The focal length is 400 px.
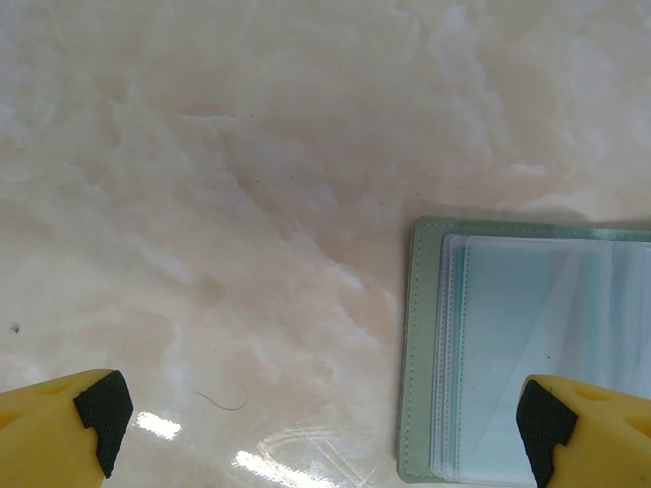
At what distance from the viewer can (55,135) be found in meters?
0.155

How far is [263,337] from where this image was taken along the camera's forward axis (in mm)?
159

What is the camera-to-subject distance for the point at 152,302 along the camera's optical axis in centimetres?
15.8

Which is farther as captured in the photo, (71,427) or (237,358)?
(237,358)

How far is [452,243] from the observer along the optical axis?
159 millimetres

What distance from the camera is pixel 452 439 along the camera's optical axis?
0.160 metres

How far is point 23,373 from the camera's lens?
6.14 inches

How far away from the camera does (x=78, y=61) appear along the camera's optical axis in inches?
6.11

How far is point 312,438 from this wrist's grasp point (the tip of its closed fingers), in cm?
8.0

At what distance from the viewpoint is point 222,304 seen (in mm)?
159

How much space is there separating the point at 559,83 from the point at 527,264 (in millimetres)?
76

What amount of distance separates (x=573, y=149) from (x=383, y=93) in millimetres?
82

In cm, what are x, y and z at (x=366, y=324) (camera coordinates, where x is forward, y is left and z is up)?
(16.1, -1.9, -3.1)

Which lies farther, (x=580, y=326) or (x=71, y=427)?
(x=580, y=326)

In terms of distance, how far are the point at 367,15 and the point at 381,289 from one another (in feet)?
0.360

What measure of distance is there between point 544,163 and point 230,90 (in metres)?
0.131

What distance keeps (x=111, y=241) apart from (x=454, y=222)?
13.7 centimetres

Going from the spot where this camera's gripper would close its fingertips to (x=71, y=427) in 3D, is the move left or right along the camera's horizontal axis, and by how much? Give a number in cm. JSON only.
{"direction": "left", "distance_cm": 4.8}

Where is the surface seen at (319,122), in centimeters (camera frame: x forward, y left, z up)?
(15.9, 0.0, 5.0)

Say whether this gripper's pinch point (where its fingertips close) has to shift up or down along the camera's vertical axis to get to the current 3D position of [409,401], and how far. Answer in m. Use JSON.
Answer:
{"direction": "down", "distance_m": 0.028}

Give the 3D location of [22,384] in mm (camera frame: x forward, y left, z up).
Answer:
(156, 117, -54)

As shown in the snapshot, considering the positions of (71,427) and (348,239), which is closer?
(71,427)

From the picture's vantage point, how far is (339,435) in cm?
16.1

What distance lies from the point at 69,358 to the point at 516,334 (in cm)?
17.6

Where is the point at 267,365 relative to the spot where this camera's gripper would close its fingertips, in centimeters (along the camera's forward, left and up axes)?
(6.6, 2.1, -1.3)
